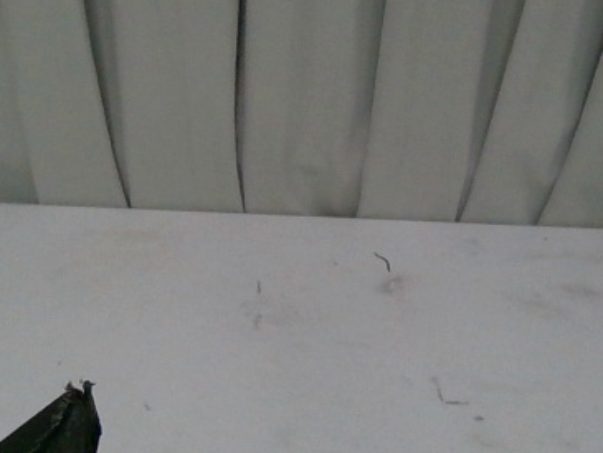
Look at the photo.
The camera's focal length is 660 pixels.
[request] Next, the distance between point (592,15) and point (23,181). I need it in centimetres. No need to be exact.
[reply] 58
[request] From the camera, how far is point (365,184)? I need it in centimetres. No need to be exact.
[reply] 68
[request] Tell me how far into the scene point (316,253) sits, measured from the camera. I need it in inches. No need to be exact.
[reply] 25
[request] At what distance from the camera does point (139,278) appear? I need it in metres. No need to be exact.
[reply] 0.59
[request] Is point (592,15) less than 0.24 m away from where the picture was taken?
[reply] No.
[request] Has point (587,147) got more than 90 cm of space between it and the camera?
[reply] No.
